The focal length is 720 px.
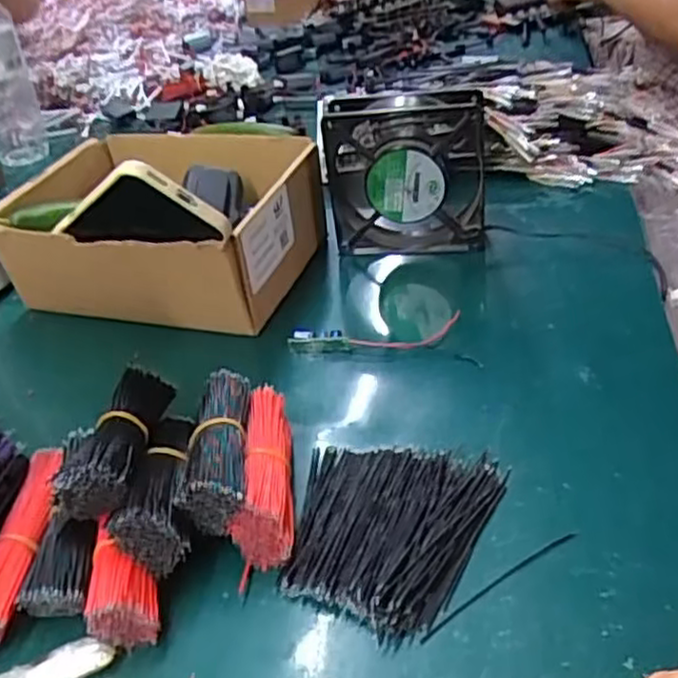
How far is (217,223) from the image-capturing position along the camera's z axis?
18.13 inches

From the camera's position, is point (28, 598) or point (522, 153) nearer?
point (28, 598)

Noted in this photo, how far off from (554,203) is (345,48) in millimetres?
682

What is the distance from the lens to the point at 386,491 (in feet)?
1.234

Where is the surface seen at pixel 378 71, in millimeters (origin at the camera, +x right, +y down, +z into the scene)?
(54, -366, 987)

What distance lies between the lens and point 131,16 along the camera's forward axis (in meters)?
1.386

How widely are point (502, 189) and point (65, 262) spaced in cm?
38.5

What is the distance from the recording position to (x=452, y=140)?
53.9 cm

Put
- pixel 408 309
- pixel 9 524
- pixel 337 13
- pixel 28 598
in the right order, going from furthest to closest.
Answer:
pixel 337 13 → pixel 408 309 → pixel 9 524 → pixel 28 598

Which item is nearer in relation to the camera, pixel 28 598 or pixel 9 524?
pixel 28 598

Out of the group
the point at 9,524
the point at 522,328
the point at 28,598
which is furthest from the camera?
the point at 522,328

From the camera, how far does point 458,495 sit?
36.9 cm

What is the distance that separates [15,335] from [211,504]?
0.323 meters

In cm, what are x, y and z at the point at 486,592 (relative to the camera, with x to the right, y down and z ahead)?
(6.7, 11.6, 32.8)

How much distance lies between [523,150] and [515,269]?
0.152 meters

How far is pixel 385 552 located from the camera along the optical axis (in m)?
0.341

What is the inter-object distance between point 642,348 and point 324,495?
223 millimetres

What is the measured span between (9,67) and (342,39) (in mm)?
554

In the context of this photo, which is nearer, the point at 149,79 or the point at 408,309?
the point at 408,309

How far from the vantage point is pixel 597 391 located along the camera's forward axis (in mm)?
428

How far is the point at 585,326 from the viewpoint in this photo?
478mm

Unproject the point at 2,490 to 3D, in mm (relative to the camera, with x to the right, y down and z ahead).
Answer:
(-179, 81, 384)

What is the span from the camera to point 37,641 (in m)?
0.342
